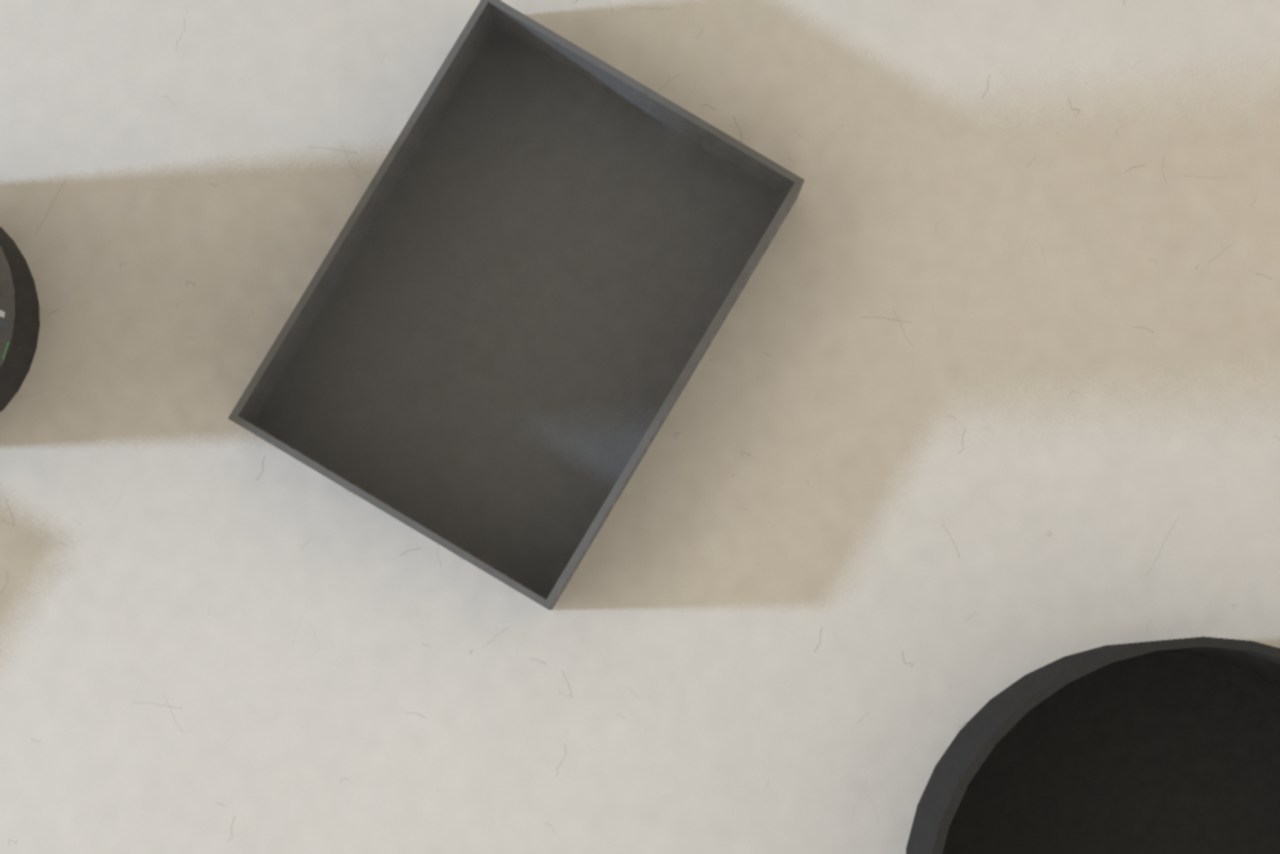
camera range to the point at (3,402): 0.977 m
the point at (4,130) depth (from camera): 0.990 m
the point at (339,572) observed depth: 0.982 m
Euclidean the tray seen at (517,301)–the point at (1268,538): 0.263 m
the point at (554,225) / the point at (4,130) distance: 0.188 m
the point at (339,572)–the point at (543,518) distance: 0.071 m
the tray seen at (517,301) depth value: 0.984 m
